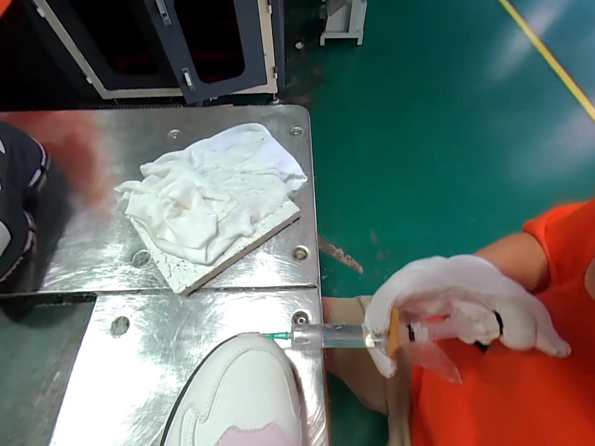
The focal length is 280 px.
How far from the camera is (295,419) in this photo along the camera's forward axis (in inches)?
7.69

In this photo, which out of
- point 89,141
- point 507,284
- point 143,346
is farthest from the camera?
point 89,141

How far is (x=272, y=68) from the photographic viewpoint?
144.1cm

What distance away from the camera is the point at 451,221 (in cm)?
204.8

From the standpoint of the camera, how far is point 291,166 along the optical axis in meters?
0.36

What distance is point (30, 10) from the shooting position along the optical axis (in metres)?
1.13

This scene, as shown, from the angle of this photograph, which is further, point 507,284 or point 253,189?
point 253,189

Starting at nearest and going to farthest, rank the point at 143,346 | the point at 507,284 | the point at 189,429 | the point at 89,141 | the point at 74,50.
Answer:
1. the point at 189,429
2. the point at 507,284
3. the point at 143,346
4. the point at 89,141
5. the point at 74,50

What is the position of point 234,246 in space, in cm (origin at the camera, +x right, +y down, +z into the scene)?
(-6.9, 2.6, 30.3)

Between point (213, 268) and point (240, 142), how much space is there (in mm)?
187

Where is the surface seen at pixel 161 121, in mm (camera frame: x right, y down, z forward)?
(-202, -151, 416)

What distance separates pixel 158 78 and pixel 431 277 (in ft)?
5.35

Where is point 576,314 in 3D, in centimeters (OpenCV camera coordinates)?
(20.0, 6.6, 20.2)

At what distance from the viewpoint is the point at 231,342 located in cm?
22.0

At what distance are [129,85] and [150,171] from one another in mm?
1483

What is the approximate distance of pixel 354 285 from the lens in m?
1.10

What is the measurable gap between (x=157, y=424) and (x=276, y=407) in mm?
123

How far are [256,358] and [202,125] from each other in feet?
1.20

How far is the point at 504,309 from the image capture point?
186 millimetres

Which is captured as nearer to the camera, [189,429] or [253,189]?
[189,429]

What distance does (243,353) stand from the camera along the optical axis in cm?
20.7

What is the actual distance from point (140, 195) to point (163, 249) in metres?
0.06

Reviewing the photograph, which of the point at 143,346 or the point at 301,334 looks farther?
the point at 143,346
